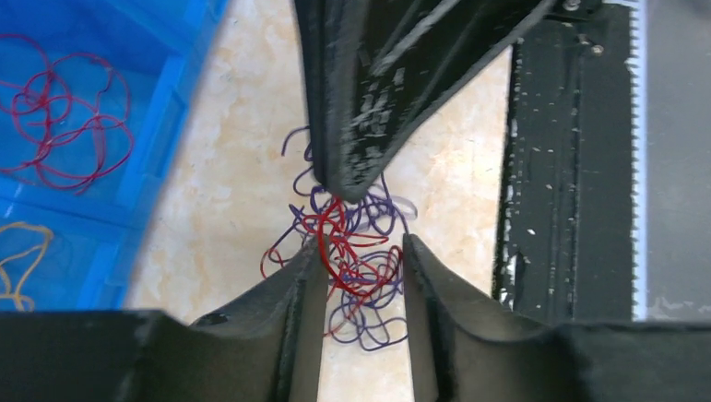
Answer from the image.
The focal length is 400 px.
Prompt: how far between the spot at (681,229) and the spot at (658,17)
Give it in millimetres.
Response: 220

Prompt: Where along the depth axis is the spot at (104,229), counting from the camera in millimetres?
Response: 279

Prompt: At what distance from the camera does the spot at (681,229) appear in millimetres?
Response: 352

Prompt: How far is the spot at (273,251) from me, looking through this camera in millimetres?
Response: 345

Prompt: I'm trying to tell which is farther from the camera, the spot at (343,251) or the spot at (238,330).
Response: spot at (343,251)

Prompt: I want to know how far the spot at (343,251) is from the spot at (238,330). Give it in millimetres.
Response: 277

